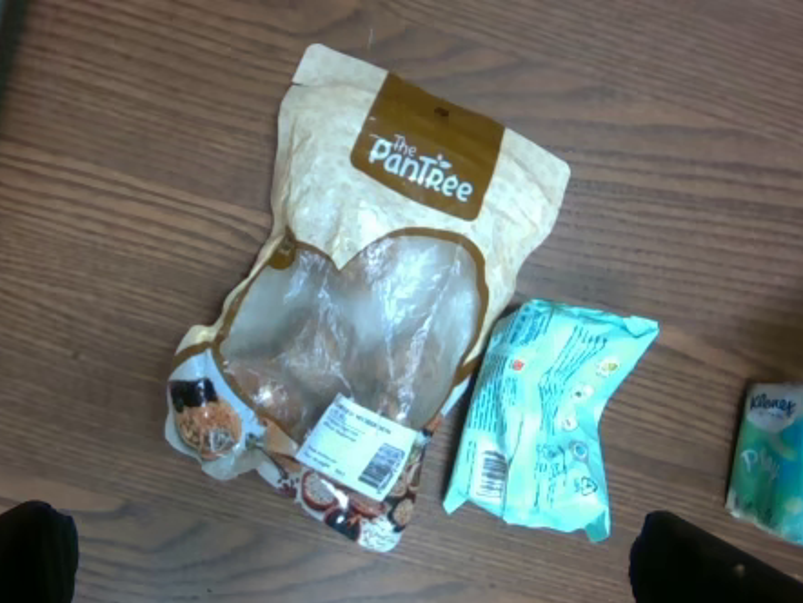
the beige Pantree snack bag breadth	11.9 centimetres
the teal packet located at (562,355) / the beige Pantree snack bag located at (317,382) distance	12.0 centimetres
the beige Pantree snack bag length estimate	20.9 centimetres
